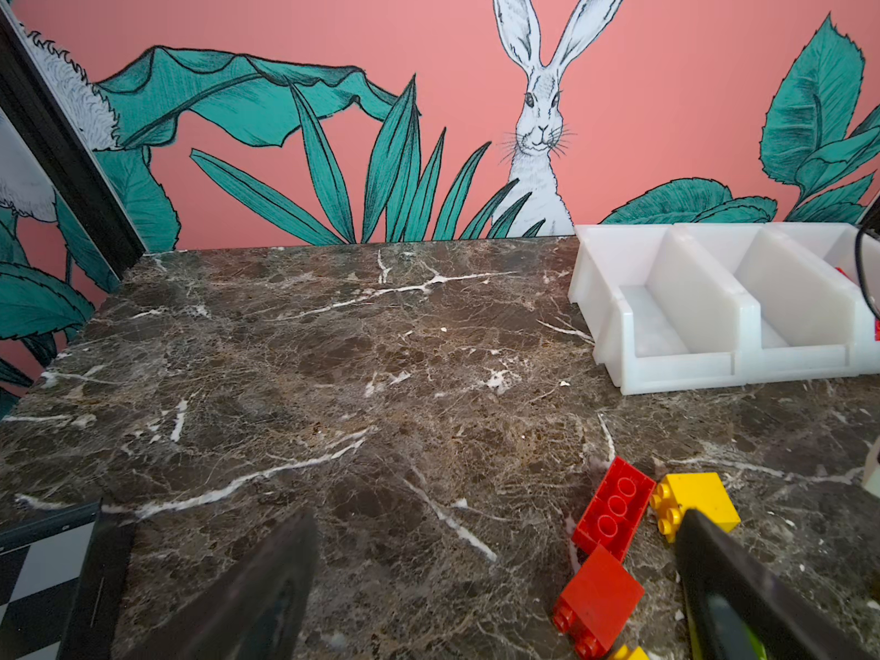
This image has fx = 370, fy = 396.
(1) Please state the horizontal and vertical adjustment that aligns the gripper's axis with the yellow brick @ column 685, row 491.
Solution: right 13.1 cm, then down 12.5 cm
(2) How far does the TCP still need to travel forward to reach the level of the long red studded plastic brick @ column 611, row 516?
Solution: about 9.9 cm
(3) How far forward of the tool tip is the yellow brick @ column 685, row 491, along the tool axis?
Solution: about 11.4 cm
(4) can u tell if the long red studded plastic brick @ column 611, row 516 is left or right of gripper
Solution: right
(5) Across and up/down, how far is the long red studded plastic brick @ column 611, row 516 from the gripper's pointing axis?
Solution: right 7.7 cm, then down 12.9 cm
